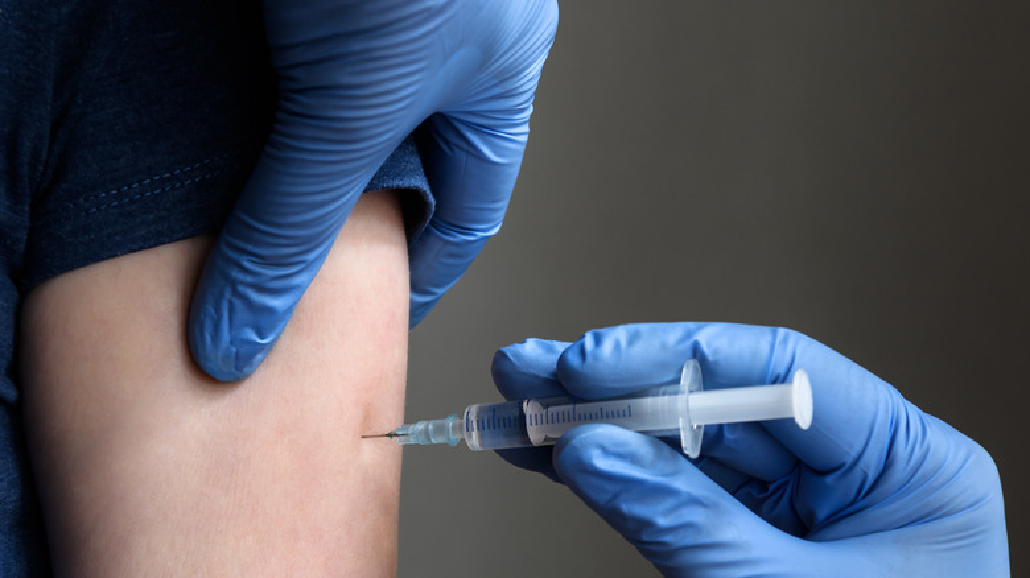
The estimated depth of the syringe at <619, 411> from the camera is 29.2 cm.
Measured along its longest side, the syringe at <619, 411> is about 9.8 cm.
